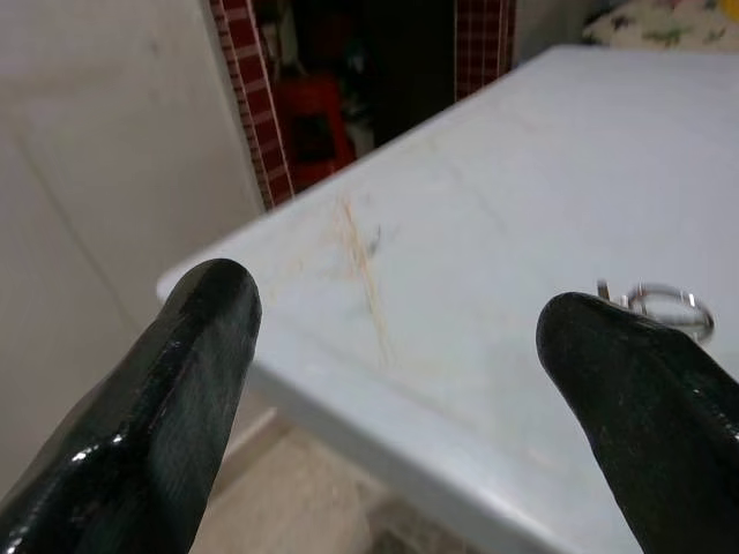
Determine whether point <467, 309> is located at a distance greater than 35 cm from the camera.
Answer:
No
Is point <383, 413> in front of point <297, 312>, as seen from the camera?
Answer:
Yes
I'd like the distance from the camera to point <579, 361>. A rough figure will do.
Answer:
Approximately 9 cm
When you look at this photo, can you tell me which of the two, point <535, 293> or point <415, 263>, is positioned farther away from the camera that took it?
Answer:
Point <415, 263>
